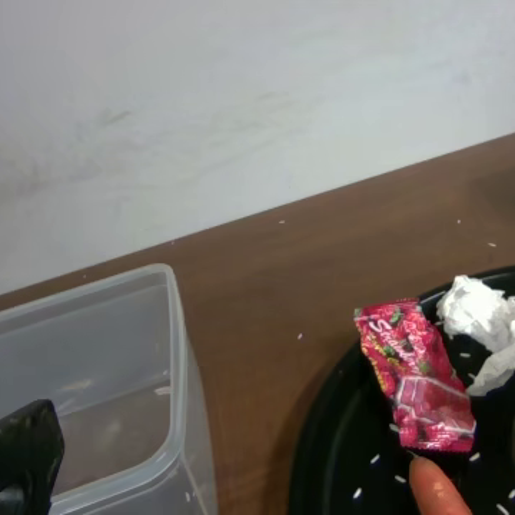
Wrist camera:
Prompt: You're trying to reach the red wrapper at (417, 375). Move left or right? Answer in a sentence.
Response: With the gripper as reference, the red wrapper at (417, 375) sits to the right.

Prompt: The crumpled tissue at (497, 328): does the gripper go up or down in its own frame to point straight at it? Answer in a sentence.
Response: To aim directly at the crumpled tissue at (497, 328), the end effector must shift, in its own frame, down.

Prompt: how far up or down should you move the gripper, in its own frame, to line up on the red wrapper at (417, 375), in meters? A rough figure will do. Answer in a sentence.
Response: For the arm to point straight at the red wrapper at (417, 375), its up/down shift in the tool frame is 0.13 m down.

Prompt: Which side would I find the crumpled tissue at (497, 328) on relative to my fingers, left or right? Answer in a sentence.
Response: Relative to the end effector, the crumpled tissue at (497, 328) falls on the right.

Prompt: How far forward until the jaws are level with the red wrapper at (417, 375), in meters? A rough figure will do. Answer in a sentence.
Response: Counting only the direction the gripper points, the red wrapper at (417, 375) is ahead of the jaw tips by 0.17 m.

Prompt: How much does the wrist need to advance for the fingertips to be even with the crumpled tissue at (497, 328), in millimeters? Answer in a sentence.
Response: The forward offset of the crumpled tissue at (497, 328) from the gripper's fingertips along the approach axis is 192 mm.

